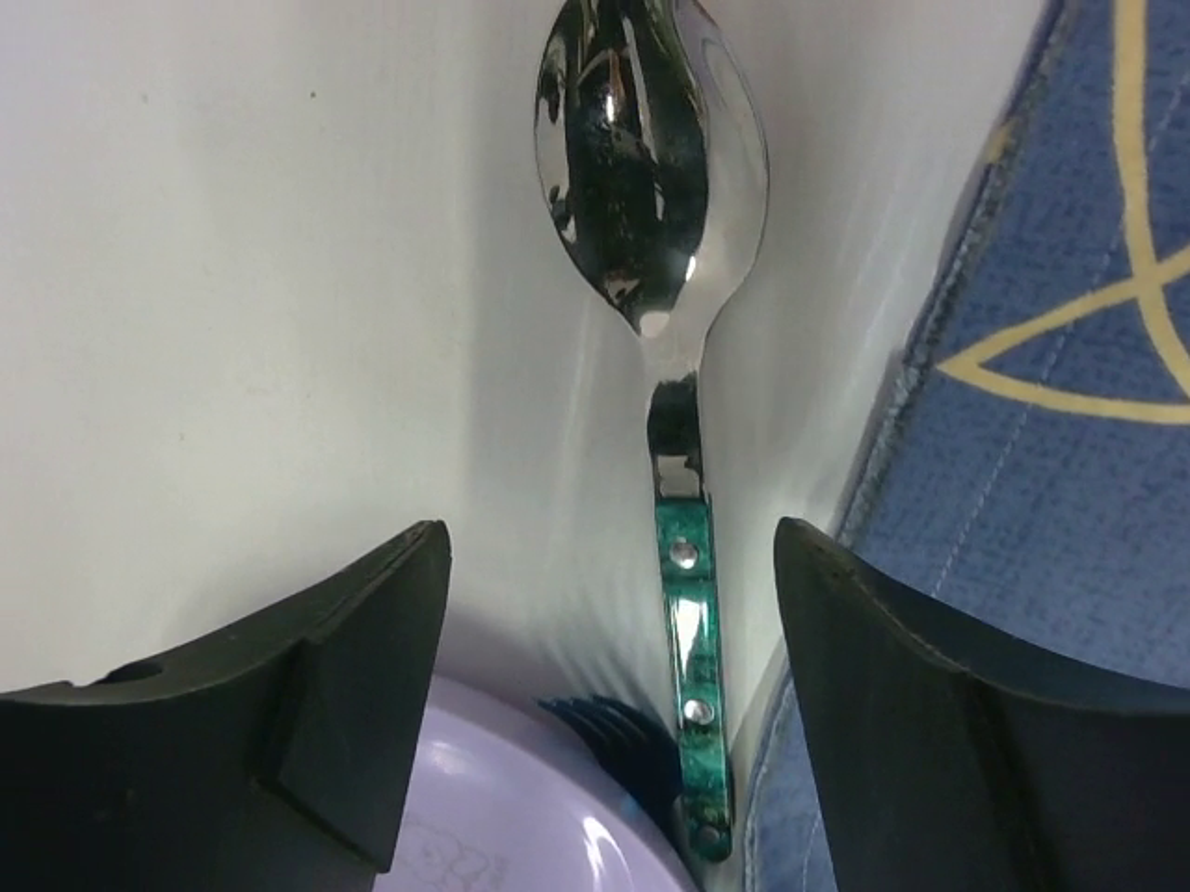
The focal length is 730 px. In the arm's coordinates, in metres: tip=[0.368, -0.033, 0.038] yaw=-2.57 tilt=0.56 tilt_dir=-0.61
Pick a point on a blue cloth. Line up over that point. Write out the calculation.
Blue cloth: at (1023, 493)
Where the gripper would land: (632, 497)
Gap right in the image ≈ 0.080 m
Gap up in the image ≈ 0.010 m
Image right, in the arm's axes = (cos(yaw), sin(yaw)) = (cos(-2.57), sin(-2.57)) = (-0.841, -0.541)
Image up, in the arm's axes = (-sin(yaw), cos(yaw)) = (0.541, -0.841)
Move = gap right × image right + gap up × image up = 0.080 × (-0.841, -0.541) + 0.010 × (0.541, -0.841) = (-0.062, -0.052) m
Goal = tip + move = (0.368, -0.033) + (-0.062, -0.052) = (0.306, -0.085) m
Length of the move = √((-0.062)² + (-0.052)²) = 0.081 m
Lined up before the move (within 0.02 m)? 0.081 ≥ 0.02, so no
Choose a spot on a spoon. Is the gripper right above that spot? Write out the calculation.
Spoon: at (646, 129)
Where the gripper would land: (632, 497)
Gap right in the image ≈ 0.008 m
Gap up in the image ≈ 0.078 m
Image right, in the arm's axes = (cos(yaw), sin(yaw)) = (cos(-2.57), sin(-2.57)) = (-0.841, -0.541)
Image up, in the arm's axes = (-sin(yaw), cos(yaw)) = (0.541, -0.841)
Move = gap right × image right + gap up × image up = 0.008 × (-0.841, -0.541) + 0.078 × (0.541, -0.841) = (0.035, -0.070) m
Goal = tip + move = (0.368, -0.033) + (0.035, -0.070) = (0.403, -0.103) m
Length of the move = √(0.035² + (-0.070)²) = 0.078 m
Lined up (within 0.02 m)? 0.078 ≥ 0.02, so no
